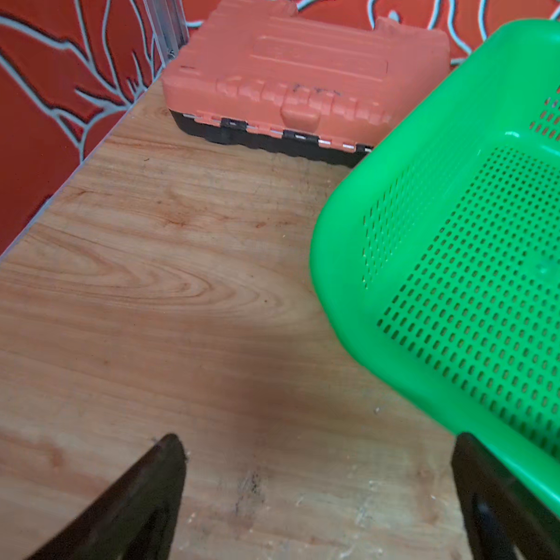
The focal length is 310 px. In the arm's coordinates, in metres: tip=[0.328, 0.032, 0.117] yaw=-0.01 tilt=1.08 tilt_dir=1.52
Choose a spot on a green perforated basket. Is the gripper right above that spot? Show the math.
Green perforated basket: pixel (544, 266)
Going straight down, the gripper lands at: (306, 474)
Error right in the image ~ 0.191 m
Error up in the image ~ 0.135 m
Image right, in the arm's axes = (cos(yaw), sin(yaw)) = (cos(-0.01), sin(-0.01)) = (1.000, -0.010)
Image up, in the arm's axes = (-sin(yaw), cos(yaw)) = (0.010, 1.000)
Move = error right * image right + error up * image up = 0.191 * (1.000, -0.010) + 0.135 * (0.010, 1.000) = (0.192, 0.133) m
Goal = tip + move = (0.328, 0.032) + (0.192, 0.133) = (0.520, 0.165) m
Distance to move = sqrt(0.192**2 + 0.133**2) = 0.234 m
Lined up (within 0.02 m)? 0.234 >= 0.02, so no
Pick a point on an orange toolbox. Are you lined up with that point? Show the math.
Orange toolbox: pixel (301, 77)
Going straight down, the gripper lands at: (306, 474)
Error right in the image ~ -0.011 m
Error up in the image ~ 0.285 m
Image right, in the arm's axes = (cos(yaw), sin(yaw)) = (cos(-0.01), sin(-0.01)) = (1.000, -0.010)
Image up, in the arm's axes = (-sin(yaw), cos(yaw)) = (0.010, 1.000)
Move = error right * image right + error up * image up = -0.011 * (1.000, -0.010) + 0.285 * (0.010, 1.000) = (-0.008, 0.285) m
Goal = tip + move = (0.328, 0.032) + (-0.008, 0.285) = (0.320, 0.317) m
Distance to move = sqrt((-0.008)**2 + 0.285**2) = 0.285 m
Lined up (within 0.02 m)? 0.285 >= 0.02, so no
